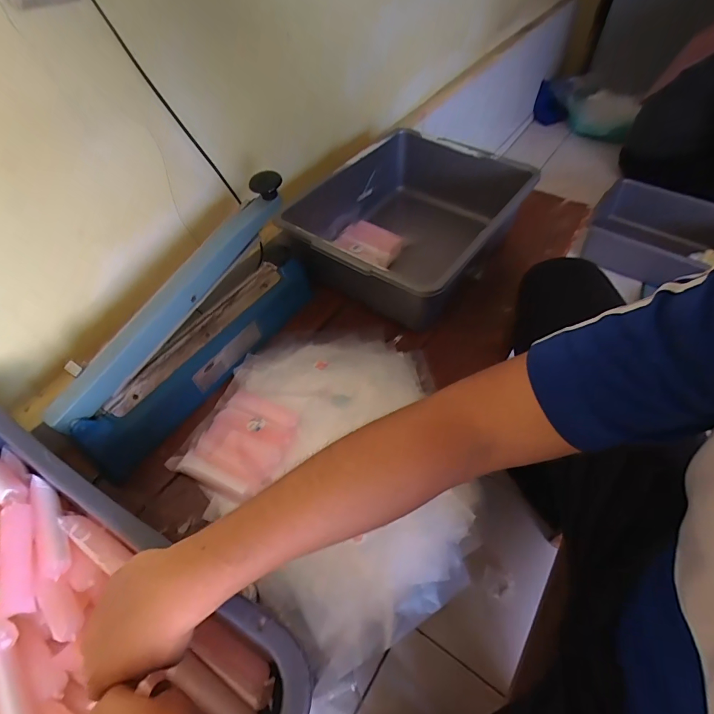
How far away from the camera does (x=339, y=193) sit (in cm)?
79.1

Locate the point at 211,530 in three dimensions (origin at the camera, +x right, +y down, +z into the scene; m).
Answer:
(-0.106, 0.126, 0.297)

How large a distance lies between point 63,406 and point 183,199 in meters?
0.354

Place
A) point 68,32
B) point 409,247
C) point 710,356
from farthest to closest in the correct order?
point 409,247 > point 68,32 > point 710,356

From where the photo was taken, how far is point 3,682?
350mm

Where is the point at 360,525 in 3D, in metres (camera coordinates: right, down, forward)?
(0.002, 0.122, 0.297)

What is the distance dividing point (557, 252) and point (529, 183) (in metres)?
0.160

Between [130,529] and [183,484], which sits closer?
[130,529]

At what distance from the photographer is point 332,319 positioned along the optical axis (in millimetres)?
674

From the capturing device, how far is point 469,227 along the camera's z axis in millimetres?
837

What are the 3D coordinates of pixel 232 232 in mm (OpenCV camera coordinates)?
(-179, -179, 588)

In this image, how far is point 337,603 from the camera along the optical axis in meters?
0.424

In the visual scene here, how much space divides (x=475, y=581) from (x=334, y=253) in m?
0.597

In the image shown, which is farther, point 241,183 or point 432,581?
point 241,183

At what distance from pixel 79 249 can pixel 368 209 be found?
53.2cm

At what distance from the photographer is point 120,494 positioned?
527 millimetres

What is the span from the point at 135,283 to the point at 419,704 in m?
0.768

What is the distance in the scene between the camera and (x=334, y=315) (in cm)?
67.7

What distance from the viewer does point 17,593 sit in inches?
15.57

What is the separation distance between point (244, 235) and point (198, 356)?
185mm

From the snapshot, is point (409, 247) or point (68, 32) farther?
point (409, 247)

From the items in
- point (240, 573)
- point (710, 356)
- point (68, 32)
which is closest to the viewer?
point (710, 356)

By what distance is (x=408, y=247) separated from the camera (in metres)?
0.791
